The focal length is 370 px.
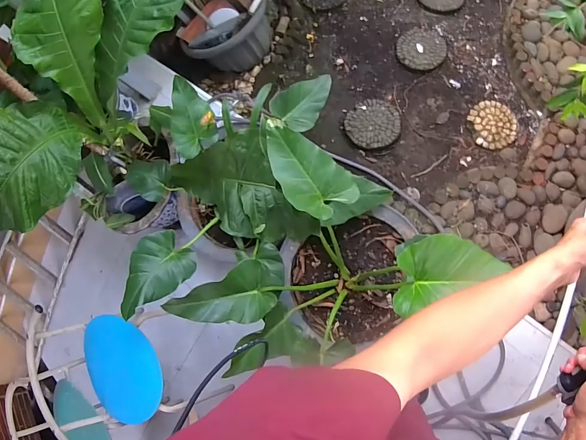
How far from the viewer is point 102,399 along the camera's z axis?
108.7cm

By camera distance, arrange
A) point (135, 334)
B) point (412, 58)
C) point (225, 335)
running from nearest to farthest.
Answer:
point (135, 334)
point (225, 335)
point (412, 58)

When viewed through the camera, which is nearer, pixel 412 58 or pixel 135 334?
pixel 135 334

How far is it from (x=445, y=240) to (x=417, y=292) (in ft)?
0.353

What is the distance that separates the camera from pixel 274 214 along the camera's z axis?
103.3 centimetres

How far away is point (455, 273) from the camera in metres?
0.639

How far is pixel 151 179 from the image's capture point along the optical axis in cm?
108.5

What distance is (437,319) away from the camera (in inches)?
13.01

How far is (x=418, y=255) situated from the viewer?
2.083 feet

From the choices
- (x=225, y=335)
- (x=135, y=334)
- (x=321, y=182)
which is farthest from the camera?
(x=225, y=335)

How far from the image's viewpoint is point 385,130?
1.590m

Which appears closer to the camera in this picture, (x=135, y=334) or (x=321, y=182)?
(x=321, y=182)

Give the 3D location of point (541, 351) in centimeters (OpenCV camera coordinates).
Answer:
(86.8, 48.2, 104.3)

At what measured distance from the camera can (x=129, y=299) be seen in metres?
0.905

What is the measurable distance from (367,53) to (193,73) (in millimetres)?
903

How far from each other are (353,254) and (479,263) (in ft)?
1.464

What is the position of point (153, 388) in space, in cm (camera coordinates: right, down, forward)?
(-43.0, 48.4, 95.5)

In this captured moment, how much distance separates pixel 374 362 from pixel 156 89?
1733 millimetres

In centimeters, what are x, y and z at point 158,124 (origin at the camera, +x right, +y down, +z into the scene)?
(-45.9, -31.2, 115.4)

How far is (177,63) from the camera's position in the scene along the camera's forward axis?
1.770 m

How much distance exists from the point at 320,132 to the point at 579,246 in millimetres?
1525

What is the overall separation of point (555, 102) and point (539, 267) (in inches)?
37.19

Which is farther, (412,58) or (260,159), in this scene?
(412,58)
